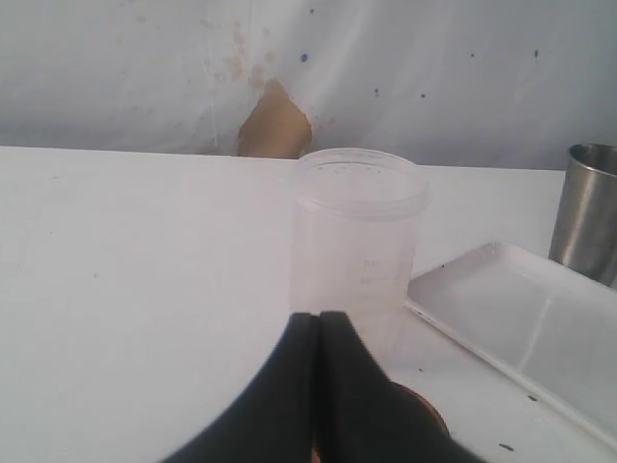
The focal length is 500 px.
Report the point-to-point distance between the spot at pixel (554, 167) and the tray at (515, 322). I need it in meters. Format: JSON

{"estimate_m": 0.462}

Pick the farther one: the spot at pixel (519, 263) or the tray at (515, 322). Format: JSON

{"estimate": "spot at pixel (519, 263)"}

Which sits further from the lens, the spot at pixel (266, 195) or the spot at pixel (554, 167)? Format: JSON

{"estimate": "spot at pixel (554, 167)"}

depth of the spot at pixel (469, 8)
I need it in meters. Format: JSON

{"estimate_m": 0.665}

How far from the spot at pixel (346, 21) is the spot at pixel (379, 397) (meters)? Format: JSON

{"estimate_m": 0.661}

